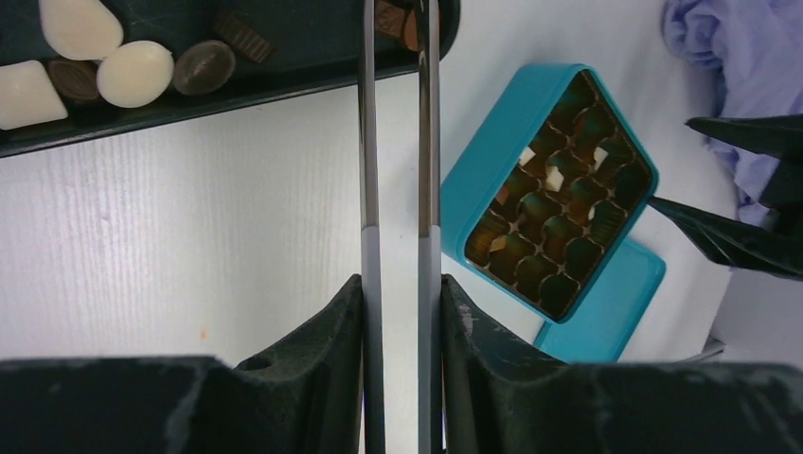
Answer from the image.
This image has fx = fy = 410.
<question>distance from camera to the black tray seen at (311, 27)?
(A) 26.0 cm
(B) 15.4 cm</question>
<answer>A</answer>
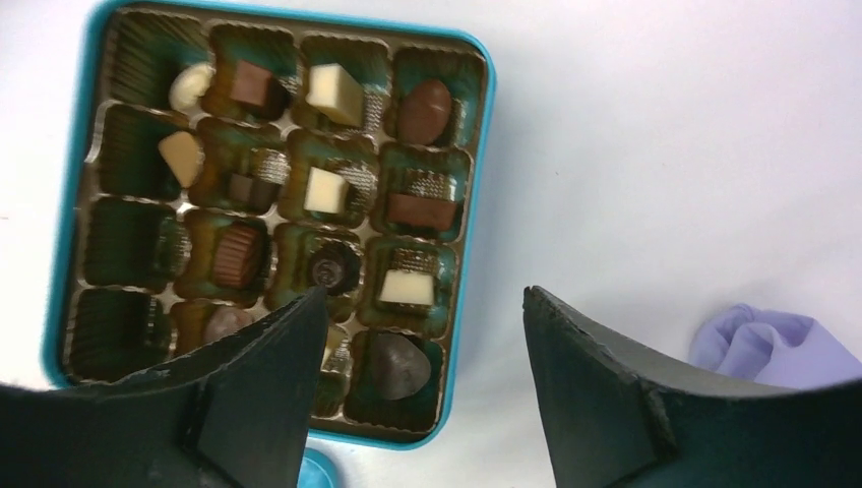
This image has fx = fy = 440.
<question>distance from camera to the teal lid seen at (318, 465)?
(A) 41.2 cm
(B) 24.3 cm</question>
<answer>B</answer>
